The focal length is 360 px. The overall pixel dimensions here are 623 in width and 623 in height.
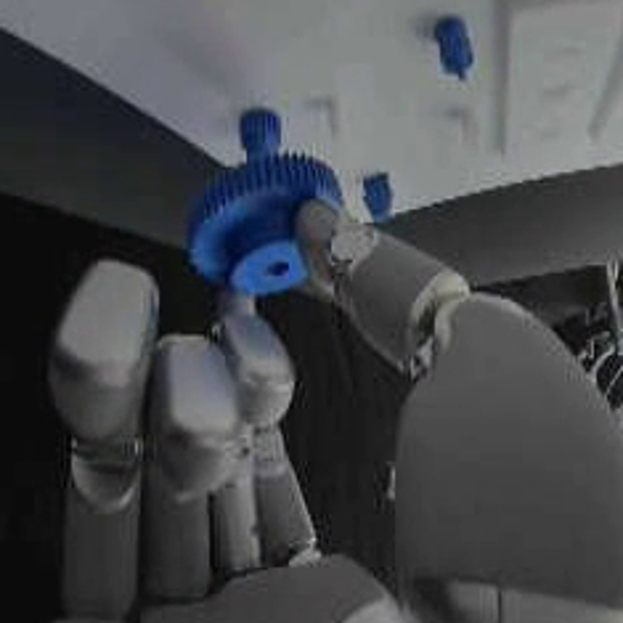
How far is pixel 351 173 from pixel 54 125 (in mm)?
182

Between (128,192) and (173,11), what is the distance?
144mm

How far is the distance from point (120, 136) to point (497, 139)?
8.83 inches

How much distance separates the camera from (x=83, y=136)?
0.166 metres

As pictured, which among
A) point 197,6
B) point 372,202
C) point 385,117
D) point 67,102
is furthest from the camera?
point 372,202

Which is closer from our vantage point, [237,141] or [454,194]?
[237,141]

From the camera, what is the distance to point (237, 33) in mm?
126

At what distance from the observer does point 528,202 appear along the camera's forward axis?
12.16 inches

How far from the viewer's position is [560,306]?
123.7 centimetres

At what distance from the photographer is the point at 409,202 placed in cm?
28.7

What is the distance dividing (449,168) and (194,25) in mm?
185

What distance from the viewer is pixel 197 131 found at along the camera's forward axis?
17.9cm

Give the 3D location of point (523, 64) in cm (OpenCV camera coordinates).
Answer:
(9.6, -9.3, 13.4)

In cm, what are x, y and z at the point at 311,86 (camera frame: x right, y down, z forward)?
(0.0, -8.7, 16.0)

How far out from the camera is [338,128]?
19.2cm

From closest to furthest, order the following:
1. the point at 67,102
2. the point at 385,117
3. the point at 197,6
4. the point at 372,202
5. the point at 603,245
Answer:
the point at 197,6 → the point at 67,102 → the point at 385,117 → the point at 372,202 → the point at 603,245

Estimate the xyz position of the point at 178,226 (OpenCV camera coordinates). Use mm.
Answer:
(-115, -60, 297)

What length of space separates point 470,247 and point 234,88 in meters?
0.369

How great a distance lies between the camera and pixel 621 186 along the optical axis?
0.261m

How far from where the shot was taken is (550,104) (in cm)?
15.8

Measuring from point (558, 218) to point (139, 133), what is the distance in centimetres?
40.7

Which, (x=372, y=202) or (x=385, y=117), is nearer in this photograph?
(x=385, y=117)

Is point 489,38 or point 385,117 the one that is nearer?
point 489,38
